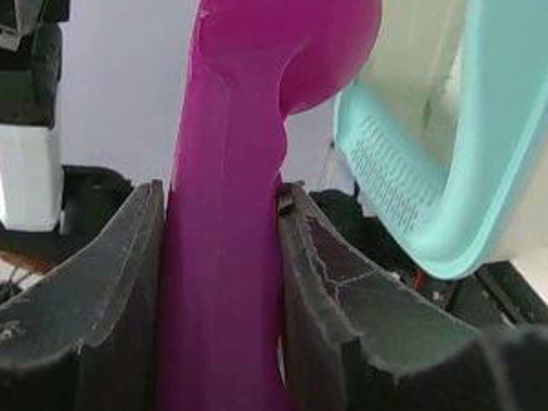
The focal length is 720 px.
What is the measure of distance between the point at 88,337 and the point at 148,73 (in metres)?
0.95

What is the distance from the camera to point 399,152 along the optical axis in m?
0.72

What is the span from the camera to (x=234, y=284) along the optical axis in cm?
12.0

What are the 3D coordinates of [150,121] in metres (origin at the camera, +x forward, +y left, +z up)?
(1.029, 0.181, 0.123)

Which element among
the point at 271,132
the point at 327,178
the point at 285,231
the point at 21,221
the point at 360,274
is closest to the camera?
the point at 360,274

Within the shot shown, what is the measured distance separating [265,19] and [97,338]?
10.8cm

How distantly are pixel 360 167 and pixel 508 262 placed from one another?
175mm

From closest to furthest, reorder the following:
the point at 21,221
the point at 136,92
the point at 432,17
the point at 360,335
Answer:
the point at 360,335 → the point at 21,221 → the point at 432,17 → the point at 136,92

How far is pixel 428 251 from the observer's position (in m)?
0.63

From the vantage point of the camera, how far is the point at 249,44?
160 mm

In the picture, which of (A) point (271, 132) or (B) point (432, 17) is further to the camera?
(B) point (432, 17)

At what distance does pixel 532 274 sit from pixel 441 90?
0.828ft

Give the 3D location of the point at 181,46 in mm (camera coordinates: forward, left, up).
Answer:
(977, 130, 223)

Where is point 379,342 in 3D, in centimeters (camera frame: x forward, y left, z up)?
(7.4, -1.0, -1.3)

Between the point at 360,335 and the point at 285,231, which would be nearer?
the point at 360,335

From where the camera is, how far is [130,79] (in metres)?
0.99

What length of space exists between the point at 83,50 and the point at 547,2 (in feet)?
2.12

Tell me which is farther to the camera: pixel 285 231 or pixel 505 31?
pixel 505 31

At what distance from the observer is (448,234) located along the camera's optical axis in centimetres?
59.7

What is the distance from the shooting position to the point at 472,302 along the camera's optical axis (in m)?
0.75

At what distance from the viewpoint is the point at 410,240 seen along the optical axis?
2.176 ft

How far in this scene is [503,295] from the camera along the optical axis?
2.308ft

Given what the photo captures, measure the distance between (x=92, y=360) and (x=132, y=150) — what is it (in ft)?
3.31
